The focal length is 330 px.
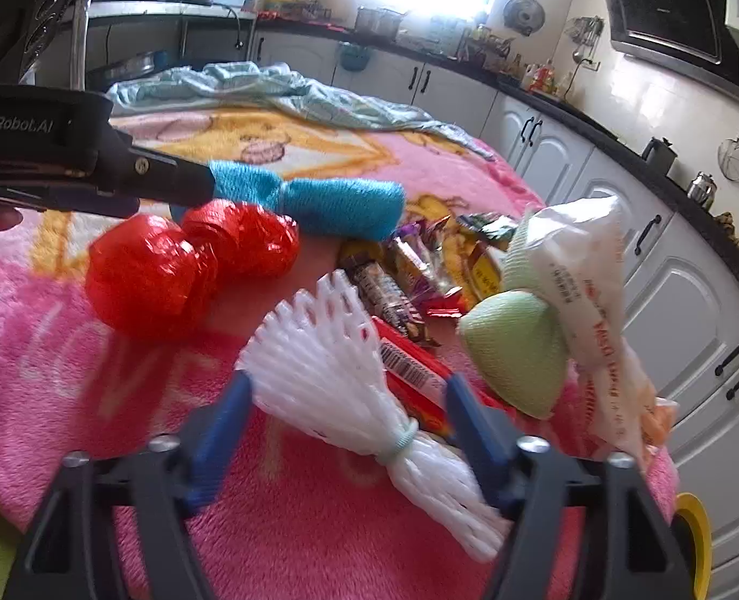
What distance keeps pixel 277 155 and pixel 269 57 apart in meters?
1.395

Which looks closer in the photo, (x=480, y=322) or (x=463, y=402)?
(x=463, y=402)

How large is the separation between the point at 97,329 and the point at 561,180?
4.157 ft

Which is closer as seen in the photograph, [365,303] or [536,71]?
[365,303]

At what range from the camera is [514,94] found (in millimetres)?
1239

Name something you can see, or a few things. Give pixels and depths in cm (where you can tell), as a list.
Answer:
- pale blue cloth [272, 85]: 45.3 cm
- yellow tape roll [697, 531]
- crumpled red plastic bag [180, 263]: 11.8 cm
- blue knitted sleeve [331, 204]: 21.2 cm
- red box [412, 371]: 14.1 cm
- white foam net [342, 371]

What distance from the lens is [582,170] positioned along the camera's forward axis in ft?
2.854

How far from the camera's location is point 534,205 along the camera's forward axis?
0.441 metres

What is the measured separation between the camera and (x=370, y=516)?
0.384 ft

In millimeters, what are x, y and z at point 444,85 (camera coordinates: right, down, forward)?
(392, -1073, 1379)

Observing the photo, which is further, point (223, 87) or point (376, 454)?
point (223, 87)

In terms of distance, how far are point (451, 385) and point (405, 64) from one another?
5.504 feet

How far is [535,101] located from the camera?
1.088m

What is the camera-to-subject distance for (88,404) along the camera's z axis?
0.347 ft

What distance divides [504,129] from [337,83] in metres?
0.835

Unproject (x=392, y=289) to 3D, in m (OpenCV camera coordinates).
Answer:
(0.014, -0.007, 0.202)

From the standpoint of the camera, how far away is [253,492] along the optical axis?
4.38 inches

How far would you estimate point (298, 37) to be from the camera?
1165 millimetres
